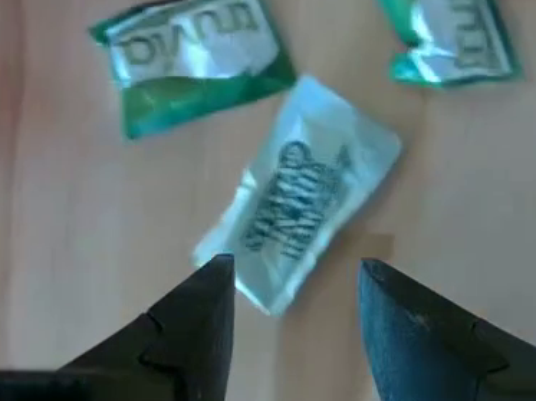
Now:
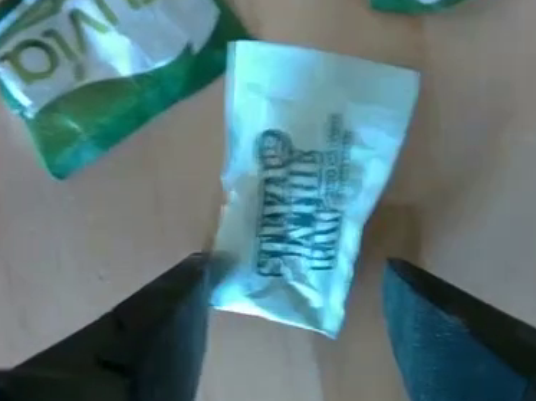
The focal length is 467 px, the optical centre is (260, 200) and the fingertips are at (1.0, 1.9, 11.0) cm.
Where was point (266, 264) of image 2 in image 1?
[252, 237]
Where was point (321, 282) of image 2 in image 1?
[285, 267]
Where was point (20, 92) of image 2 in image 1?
[123, 70]
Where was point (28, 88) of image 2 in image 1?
[129, 68]
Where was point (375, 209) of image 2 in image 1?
[348, 222]
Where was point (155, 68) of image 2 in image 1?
[221, 77]
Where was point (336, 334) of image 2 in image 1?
[281, 315]
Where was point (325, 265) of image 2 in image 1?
[295, 254]
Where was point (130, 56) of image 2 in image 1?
[205, 65]
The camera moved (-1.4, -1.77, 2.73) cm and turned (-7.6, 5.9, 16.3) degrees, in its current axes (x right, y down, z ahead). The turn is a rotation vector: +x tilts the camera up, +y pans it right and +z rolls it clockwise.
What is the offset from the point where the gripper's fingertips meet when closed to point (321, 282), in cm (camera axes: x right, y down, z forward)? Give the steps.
Same point in image 1: (285, 267)
Lens distortion: small
Corrected for the turn = (285, 267) rotated by (7.6, -5.9, -16.3) degrees = (246, 203)
Shift in y = 203 - 282 = -79 px
Pixels from centre = 203 - 200 = 3 px
Depth = (focal length * move down - pixels from centre * move ahead) / shift = (467 * (-1.77) - 3 * 2.73) / (-79) = (-826.59 - 8.19) / (-79) = -834.78 / (-79) = 10.6 cm
Right of the camera = (x - centre x) * depth / focal length = (321 - 260) * 10.6 / 467 = 1.4 cm
Down from the camera = (y - centre y) * depth / focal length = (282 - 200) * 10.6 / 467 = 1.9 cm
From the fingertips = (right, down, depth) - fingertips = (1.4, 1.9, 10.6) - (1.0, 1.9, 11.0) = (0.4, 0.0, -0.4) cm
If I closed now, would that point be between the fingertips? yes
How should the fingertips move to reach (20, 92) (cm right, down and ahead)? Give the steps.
Same point in image 1: (123, 70)
Lens distortion: small
Corrected for the turn = (123, 70) rotated by (7.6, -5.9, -16.3) degrees = (19, 50)
Shift in y = 50 - 92 = -42 px
Pixels from centre = 50 - 200 = -150 px
Depth = (focal length * move down - pixels from centre * move ahead) / shift = (467 * (-1.77) - (-150) * 2.73) / (-42) = (-826.59 - (-409.5)) / (-42) = -417.09 / (-42) = 9.9 cm
Right of the camera = (x - centre x) * depth / focal length = (20 - 260) * 9.9 / 467 = -5.1 cm
Down from the camera = (y - centre y) * depth / focal length = (92 - 200) * 9.9 / 467 = -2.3 cm
From the fingertips = (right, down, depth) - fingertips = (-5.1, -2.3, 9.9) - (1.0, 1.9, 11.0) = (-6.1, -4.2, -1.1) cm
If I closed now, would that point be between the fingertips? no
